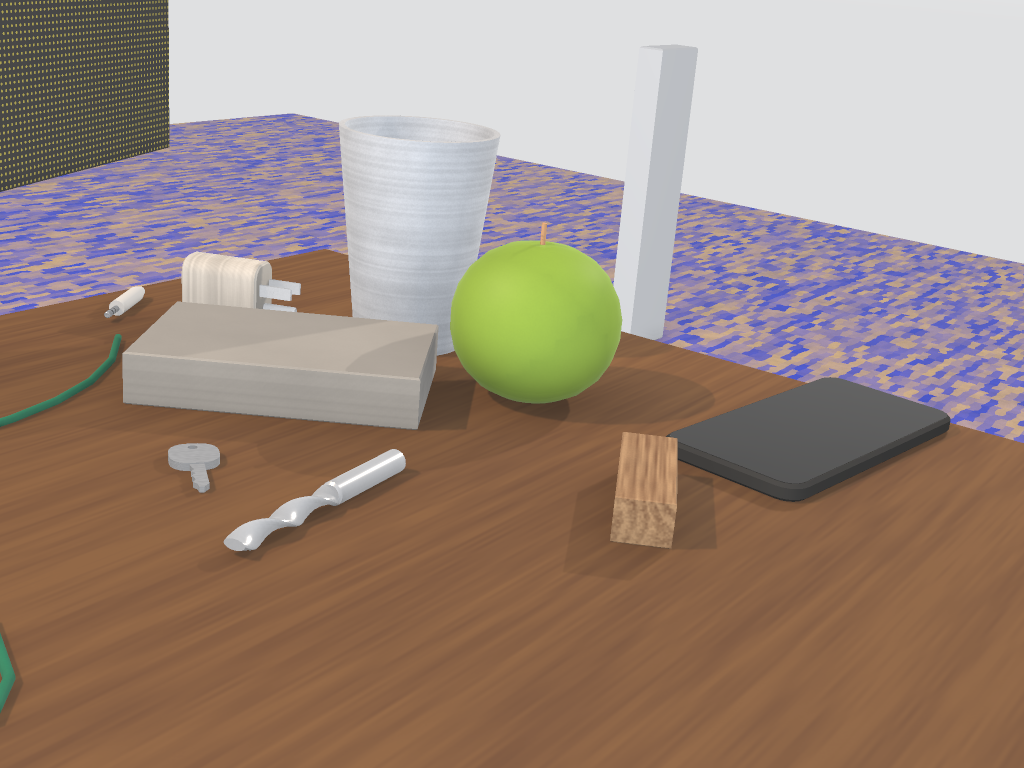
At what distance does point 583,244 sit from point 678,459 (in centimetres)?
397.0

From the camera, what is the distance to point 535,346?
1.957ft

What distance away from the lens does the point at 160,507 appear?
19.59 inches

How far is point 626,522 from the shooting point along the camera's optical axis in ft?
1.63

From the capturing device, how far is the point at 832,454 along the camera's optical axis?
1.913 ft

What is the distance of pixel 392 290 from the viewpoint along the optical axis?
2.214 ft

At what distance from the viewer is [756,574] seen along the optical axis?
0.48 m

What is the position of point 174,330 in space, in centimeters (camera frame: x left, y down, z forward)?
(15.9, -2.5, 62.0)

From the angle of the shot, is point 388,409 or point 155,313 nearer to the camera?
point 388,409

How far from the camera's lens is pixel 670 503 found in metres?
0.49

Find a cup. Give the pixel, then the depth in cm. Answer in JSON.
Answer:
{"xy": [413, 213], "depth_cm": 65.6}

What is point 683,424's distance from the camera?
62.7 cm

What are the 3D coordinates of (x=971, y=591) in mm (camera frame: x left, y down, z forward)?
(-170, 77, 486)

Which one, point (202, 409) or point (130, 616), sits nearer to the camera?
point (130, 616)

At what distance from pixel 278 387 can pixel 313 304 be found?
18.5cm

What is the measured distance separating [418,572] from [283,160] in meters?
5.25

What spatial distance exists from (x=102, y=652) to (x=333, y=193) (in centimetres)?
468.5

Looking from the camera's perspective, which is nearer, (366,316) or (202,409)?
(202,409)
